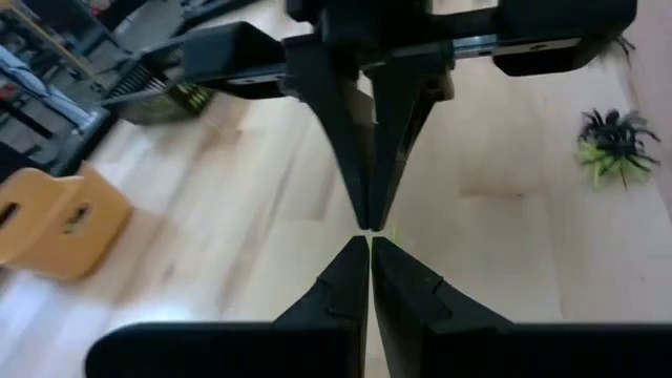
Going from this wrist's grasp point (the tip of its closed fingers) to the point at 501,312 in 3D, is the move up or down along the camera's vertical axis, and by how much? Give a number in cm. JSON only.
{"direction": "down", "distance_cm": 3.6}

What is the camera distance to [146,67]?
18.84 inches

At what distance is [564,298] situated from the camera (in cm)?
14.7

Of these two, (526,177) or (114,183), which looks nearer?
(526,177)

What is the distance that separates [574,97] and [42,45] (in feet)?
16.29

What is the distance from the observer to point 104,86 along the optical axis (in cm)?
371.3

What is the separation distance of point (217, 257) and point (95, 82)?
14.972 feet

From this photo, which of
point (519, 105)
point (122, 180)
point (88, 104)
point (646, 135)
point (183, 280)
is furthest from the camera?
point (88, 104)

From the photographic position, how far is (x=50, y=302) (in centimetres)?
30.4

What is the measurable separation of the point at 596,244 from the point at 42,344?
0.39 meters

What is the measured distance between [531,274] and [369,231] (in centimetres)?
8.9

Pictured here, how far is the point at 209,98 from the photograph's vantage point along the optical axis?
0.41 metres

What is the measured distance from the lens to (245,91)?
207 mm

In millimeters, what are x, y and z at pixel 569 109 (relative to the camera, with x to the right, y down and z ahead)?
(138, -49, 202)

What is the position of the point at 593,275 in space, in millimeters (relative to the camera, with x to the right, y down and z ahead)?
(111, 36, 147)

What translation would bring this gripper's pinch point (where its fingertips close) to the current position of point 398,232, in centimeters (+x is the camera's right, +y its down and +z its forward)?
(2.5, 0.5, 9.1)

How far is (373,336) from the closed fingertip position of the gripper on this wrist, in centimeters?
8.2

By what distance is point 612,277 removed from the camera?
5.67 inches

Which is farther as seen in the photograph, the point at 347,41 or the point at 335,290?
the point at 347,41

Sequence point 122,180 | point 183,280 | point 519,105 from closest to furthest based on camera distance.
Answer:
point 519,105 < point 183,280 < point 122,180

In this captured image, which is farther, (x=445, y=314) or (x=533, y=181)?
(x=533, y=181)

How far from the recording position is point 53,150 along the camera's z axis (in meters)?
3.02

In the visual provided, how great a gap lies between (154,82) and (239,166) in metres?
0.28

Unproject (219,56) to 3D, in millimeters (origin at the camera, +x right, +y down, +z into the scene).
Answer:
(-56, -64, 160)

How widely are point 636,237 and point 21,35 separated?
5.02 metres

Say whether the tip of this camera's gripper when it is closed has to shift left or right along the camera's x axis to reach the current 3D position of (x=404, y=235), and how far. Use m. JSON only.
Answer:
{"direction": "right", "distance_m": 0.028}

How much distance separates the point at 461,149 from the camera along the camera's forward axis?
21.7 centimetres
